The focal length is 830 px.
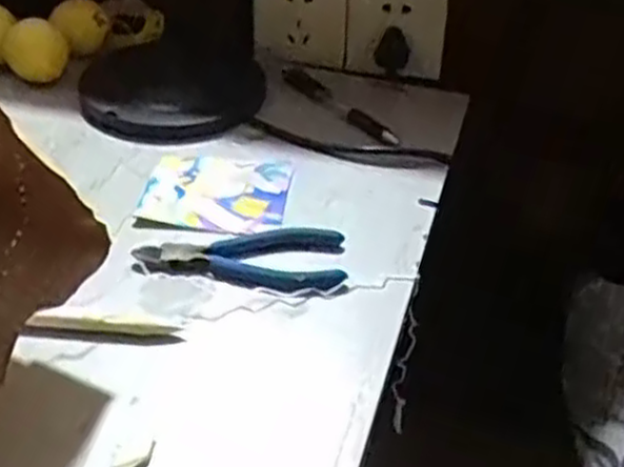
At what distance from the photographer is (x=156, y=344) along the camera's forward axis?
457 millimetres

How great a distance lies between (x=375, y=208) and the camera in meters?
0.57

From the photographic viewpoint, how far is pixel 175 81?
28.80 inches

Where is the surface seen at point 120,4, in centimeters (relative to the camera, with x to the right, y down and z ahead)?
(-18.1, -21.6, 78.2)

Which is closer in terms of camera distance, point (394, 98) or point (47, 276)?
point (47, 276)

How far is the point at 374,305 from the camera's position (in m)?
0.50

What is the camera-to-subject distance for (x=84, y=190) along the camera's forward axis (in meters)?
0.56

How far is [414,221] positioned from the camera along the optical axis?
55.6cm

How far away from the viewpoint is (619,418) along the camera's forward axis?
0.61 metres

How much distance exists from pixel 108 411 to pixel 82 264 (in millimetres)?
75

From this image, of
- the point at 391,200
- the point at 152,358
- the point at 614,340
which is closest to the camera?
the point at 152,358

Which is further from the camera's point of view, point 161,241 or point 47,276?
point 161,241

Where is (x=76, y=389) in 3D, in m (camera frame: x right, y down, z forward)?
(-0.121, 0.080, 0.429)

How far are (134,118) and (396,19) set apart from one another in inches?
10.19

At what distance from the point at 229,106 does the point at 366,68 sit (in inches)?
5.93

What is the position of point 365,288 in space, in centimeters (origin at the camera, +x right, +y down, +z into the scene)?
(3.2, 3.3, 50.2)

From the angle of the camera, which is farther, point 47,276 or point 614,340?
point 614,340

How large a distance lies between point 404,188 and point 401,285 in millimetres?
104

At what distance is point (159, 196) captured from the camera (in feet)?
1.86

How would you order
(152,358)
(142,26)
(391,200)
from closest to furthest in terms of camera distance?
1. (152,358)
2. (391,200)
3. (142,26)

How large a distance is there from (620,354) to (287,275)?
0.31 meters

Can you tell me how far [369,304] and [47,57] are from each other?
1.185ft

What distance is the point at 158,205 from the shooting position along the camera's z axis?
1.831 ft
